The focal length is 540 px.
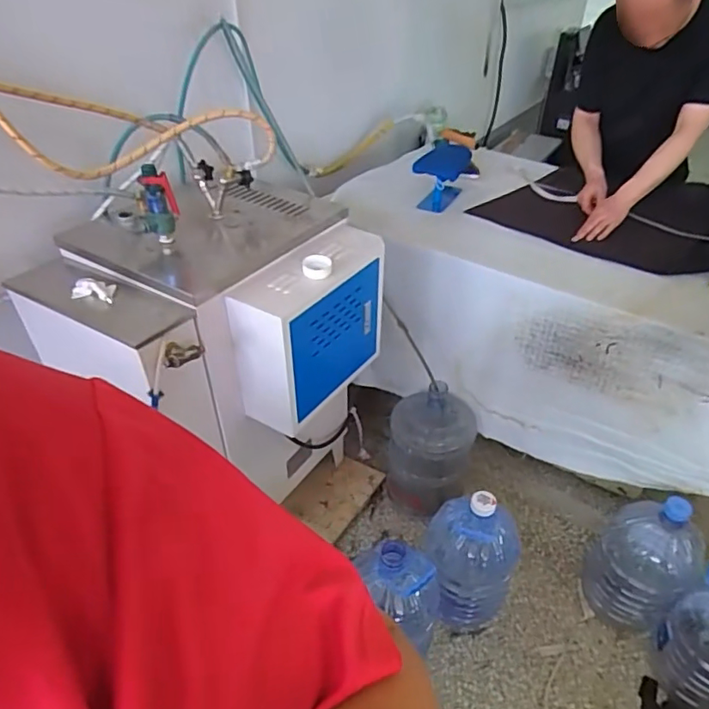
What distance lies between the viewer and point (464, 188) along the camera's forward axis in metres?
1.905

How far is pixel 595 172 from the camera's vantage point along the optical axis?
5.487ft

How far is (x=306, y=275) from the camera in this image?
114.0cm

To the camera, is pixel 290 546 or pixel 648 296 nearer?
pixel 290 546

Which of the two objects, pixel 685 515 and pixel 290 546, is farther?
pixel 685 515

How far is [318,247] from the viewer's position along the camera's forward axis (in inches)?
48.61

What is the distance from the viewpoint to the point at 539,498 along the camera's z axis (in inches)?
72.96

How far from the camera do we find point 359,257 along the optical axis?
1240 millimetres

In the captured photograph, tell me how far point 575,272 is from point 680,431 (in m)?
0.501

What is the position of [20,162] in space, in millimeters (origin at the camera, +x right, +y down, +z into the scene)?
(-639, -365, 1115)

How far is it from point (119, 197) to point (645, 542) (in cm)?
152.7

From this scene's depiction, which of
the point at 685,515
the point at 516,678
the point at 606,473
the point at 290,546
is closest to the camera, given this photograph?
the point at 290,546

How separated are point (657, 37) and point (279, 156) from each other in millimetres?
1113

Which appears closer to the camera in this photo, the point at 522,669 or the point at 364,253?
the point at 364,253

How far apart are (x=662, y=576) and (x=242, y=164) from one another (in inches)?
55.11

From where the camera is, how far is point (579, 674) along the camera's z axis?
136.8cm

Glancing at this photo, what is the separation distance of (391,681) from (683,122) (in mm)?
1842

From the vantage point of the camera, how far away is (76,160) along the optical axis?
1.181 meters

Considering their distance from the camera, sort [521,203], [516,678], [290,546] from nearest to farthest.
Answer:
[290,546], [516,678], [521,203]

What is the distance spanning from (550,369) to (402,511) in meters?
0.708

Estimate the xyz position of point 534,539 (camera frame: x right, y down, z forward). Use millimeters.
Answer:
(596, 612, 1706)

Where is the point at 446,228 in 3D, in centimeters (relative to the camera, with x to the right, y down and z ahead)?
(29.6, -40.0, 173.0)

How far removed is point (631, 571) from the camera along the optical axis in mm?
1303
